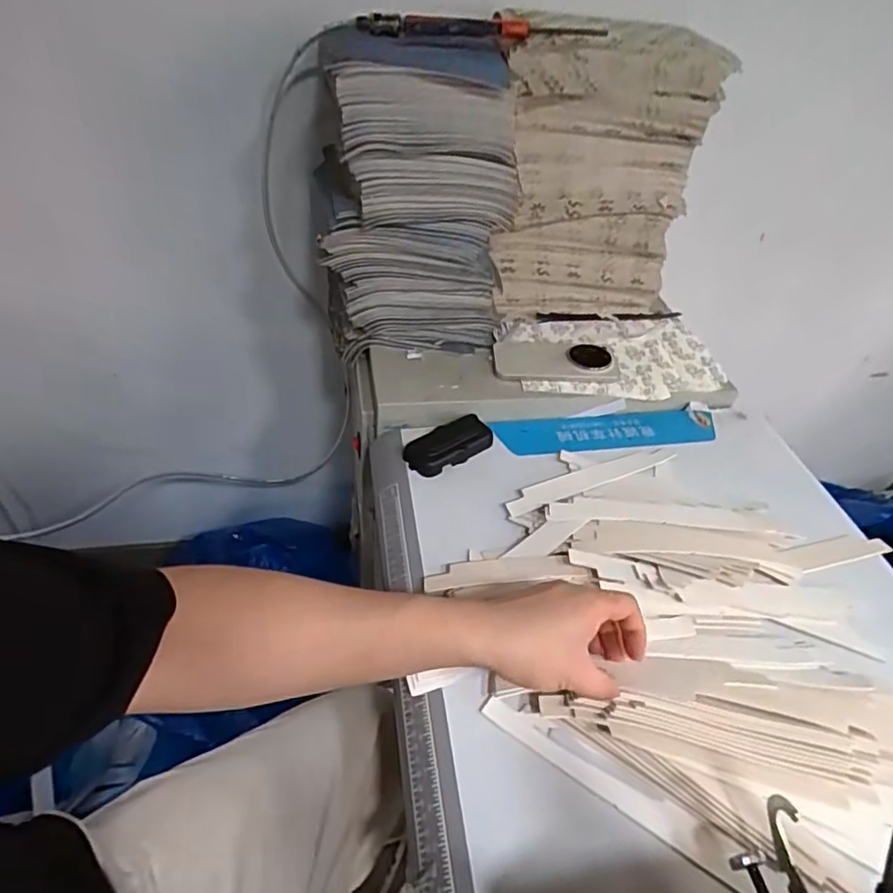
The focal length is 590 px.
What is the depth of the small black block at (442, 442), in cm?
70.7
